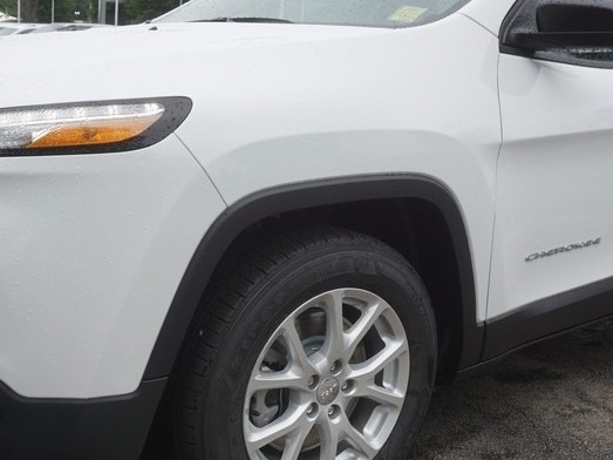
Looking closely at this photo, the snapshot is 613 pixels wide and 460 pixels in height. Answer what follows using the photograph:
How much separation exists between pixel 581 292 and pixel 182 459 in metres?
1.44

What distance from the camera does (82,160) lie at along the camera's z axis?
66.9 inches

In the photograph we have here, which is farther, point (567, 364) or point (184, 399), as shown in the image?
point (567, 364)

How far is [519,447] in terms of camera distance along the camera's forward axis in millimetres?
2814

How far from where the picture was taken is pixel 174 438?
6.47ft

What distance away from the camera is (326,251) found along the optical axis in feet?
6.78

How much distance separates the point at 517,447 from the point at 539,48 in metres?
1.27

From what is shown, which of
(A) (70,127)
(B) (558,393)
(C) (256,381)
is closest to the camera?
(A) (70,127)

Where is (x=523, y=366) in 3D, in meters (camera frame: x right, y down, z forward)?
(0.89, 0.56, 3.58)

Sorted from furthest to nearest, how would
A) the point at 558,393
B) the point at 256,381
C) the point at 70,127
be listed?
the point at 558,393 > the point at 256,381 > the point at 70,127

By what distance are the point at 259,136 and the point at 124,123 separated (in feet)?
0.98

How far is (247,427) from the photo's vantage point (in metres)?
2.04

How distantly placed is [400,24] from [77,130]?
3.44ft

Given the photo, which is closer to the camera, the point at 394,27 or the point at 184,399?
the point at 184,399

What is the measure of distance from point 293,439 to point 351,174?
2.18 feet

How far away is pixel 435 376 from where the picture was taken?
8.20 feet

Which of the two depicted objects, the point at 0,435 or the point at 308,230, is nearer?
the point at 0,435

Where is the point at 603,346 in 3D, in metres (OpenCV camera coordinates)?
(1.33, 0.52, 3.91)

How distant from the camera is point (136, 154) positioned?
5.66ft

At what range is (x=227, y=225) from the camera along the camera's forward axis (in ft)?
6.07

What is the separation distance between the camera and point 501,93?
2.39m

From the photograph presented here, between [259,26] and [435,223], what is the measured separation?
2.51 feet

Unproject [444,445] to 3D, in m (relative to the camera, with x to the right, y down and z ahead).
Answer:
(0.45, 0.70, 2.81)
